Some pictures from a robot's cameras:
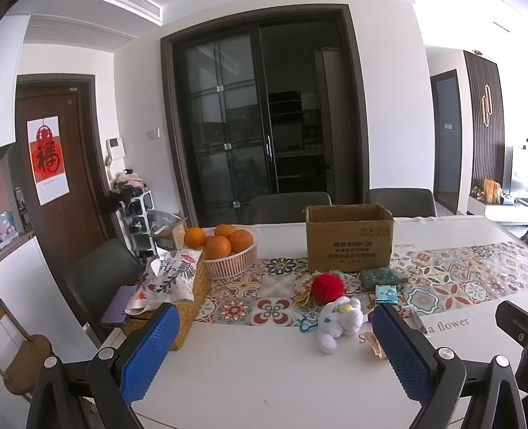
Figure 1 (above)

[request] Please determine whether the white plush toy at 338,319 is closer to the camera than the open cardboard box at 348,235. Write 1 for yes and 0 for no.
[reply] 1
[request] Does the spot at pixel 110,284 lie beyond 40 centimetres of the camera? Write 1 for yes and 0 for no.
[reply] 1
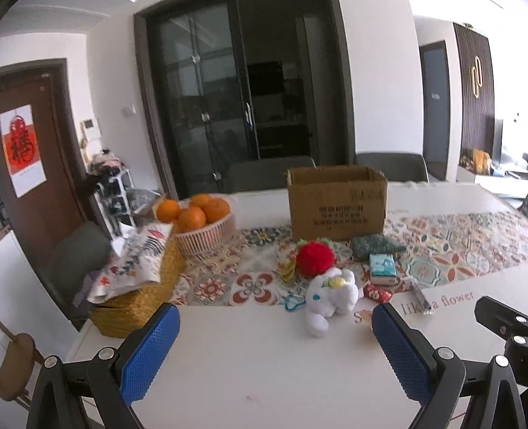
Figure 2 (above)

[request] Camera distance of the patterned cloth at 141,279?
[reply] The distance between the lens and the patterned cloth at 141,279 is 32.6 centimetres.
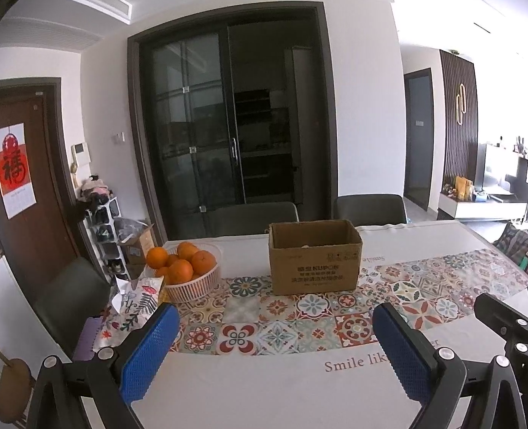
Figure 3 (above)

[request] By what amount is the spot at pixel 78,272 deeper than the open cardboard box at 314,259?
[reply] With the open cardboard box at 314,259 set to zero depth, the spot at pixel 78,272 sits at 14.3 centimetres.
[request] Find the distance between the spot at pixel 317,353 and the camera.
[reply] From the lens, the spot at pixel 317,353 is about 41.7 centimetres away.
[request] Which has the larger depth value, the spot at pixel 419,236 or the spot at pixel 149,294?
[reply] Comparing the spot at pixel 419,236 with the spot at pixel 149,294, the object at greater depth is the spot at pixel 419,236.
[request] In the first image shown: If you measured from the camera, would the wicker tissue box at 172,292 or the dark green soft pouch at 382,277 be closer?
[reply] Of the wicker tissue box at 172,292 and the dark green soft pouch at 382,277, the one in front from the camera's view is the wicker tissue box.
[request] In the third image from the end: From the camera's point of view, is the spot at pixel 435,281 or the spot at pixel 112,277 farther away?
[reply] As for the spot at pixel 112,277 and the spot at pixel 435,281, the farther away is the spot at pixel 112,277.
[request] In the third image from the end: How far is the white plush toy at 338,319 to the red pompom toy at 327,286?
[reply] Measured point to point, the white plush toy at 338,319 and the red pompom toy at 327,286 are 9.9 centimetres apart.
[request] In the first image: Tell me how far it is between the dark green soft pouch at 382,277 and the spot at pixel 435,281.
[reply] Straight-line distance, the dark green soft pouch at 382,277 to the spot at pixel 435,281: 17.0 centimetres.
